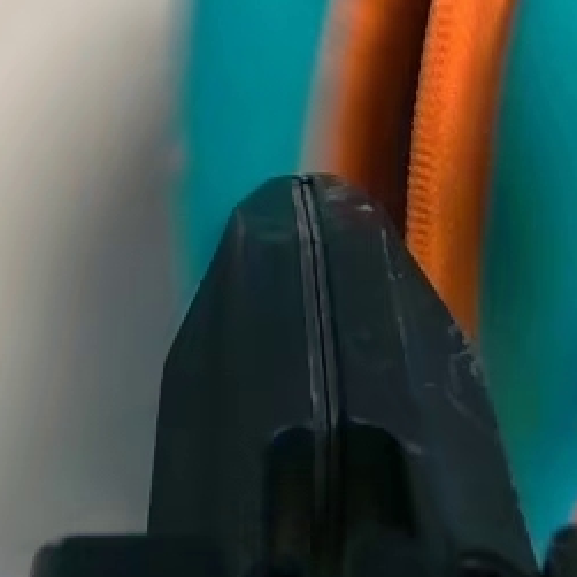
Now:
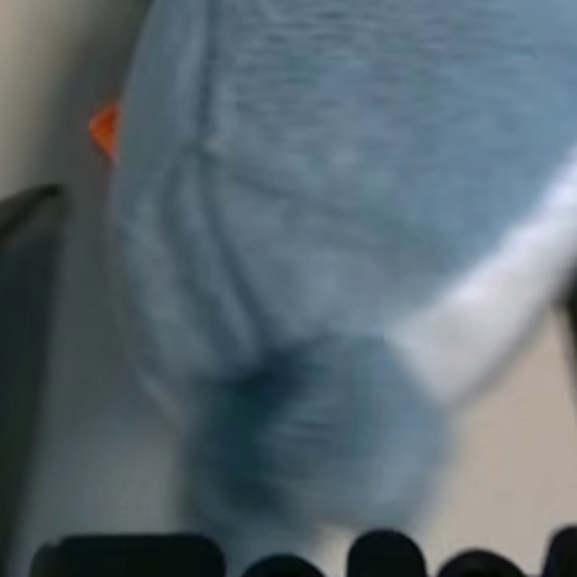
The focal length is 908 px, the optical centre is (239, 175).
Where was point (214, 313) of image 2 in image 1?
out of view
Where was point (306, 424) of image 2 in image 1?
out of view
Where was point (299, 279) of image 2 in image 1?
out of view
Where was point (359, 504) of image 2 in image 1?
out of view
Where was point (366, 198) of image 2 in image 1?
out of view
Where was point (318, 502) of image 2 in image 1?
out of view
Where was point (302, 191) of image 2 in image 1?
out of view
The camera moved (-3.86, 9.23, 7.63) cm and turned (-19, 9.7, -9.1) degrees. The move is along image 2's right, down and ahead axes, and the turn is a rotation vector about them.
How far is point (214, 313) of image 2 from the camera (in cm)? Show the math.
Same point in image 1: out of view, so can't triangulate
Depth ≈ 10.0 cm
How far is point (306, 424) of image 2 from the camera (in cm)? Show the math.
Same point in image 1: out of view, so can't triangulate
Depth ≈ 9.5 cm
